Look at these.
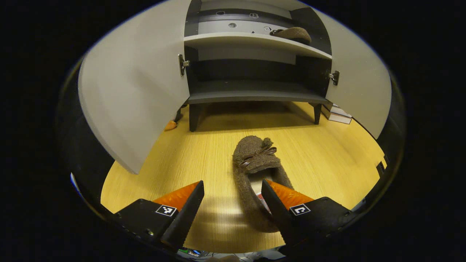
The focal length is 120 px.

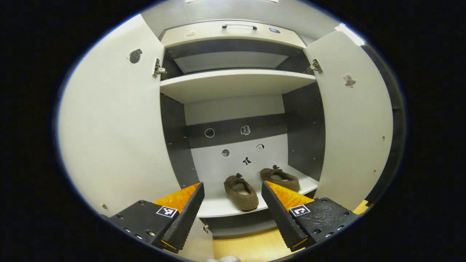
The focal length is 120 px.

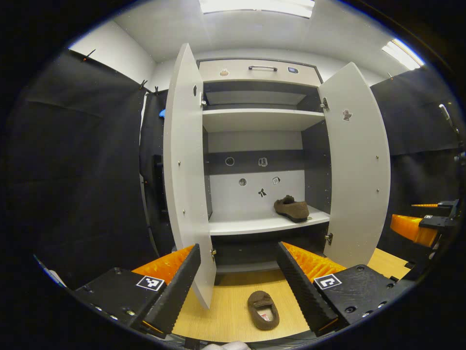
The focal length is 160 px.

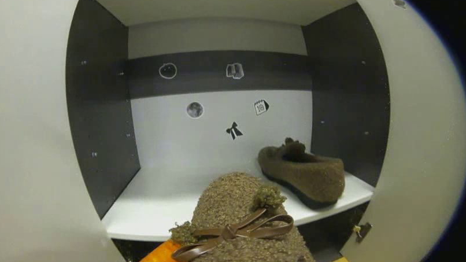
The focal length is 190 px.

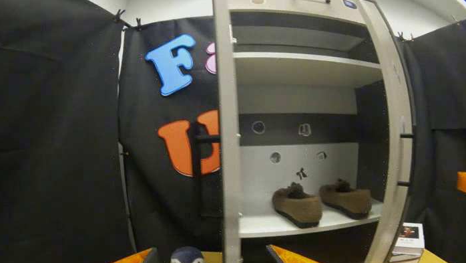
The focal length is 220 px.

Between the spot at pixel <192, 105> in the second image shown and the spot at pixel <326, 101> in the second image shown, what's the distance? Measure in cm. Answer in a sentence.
The distance separating the spot at pixel <192, 105> in the second image shown and the spot at pixel <326, 101> in the second image shown is roughly 55.2cm.
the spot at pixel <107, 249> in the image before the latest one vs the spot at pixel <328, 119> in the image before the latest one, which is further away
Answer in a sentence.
Of the spot at pixel <107, 249> in the image before the latest one and the spot at pixel <328, 119> in the image before the latest one, the one with the larger depth is the spot at pixel <328, 119> in the image before the latest one.
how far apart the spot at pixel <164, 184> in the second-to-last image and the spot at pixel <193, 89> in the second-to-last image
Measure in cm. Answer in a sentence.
The real-world distance between the spot at pixel <164, 184> in the second-to-last image and the spot at pixel <193, 89> in the second-to-last image is approximately 26.8cm.
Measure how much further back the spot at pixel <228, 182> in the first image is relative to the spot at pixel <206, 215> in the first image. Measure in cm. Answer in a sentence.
Depth-wise, the spot at pixel <228, 182> in the first image exceeds the spot at pixel <206, 215> in the first image by 6.5cm.
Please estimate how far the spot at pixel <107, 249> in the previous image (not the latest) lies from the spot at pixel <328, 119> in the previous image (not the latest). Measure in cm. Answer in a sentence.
The real-world distance between the spot at pixel <107, 249> in the previous image (not the latest) and the spot at pixel <328, 119> in the previous image (not the latest) is approximately 58.2cm.
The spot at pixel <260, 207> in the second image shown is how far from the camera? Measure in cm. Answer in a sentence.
The distance between the lens and the spot at pixel <260, 207> in the second image shown is 31.1cm.
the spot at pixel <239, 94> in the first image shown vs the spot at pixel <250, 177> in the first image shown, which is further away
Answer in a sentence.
Of the two, the spot at pixel <239, 94> in the first image shown and the spot at pixel <250, 177> in the first image shown, the farther is the spot at pixel <239, 94> in the first image shown.
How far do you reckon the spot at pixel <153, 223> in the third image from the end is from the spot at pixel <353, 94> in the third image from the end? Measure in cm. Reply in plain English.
Straight-line distance, the spot at pixel <153, 223> in the third image from the end to the spot at pixel <353, 94> in the third image from the end: 154.4cm.
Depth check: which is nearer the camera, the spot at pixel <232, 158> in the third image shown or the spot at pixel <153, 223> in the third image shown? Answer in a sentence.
Of the spot at pixel <232, 158> in the third image shown and the spot at pixel <153, 223> in the third image shown, the shallower in depth is the spot at pixel <232, 158> in the third image shown.
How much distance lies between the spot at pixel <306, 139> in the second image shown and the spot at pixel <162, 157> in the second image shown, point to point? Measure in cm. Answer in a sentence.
Between the spot at pixel <306, 139> in the second image shown and the spot at pixel <162, 157> in the second image shown, the distance is 52.6cm.
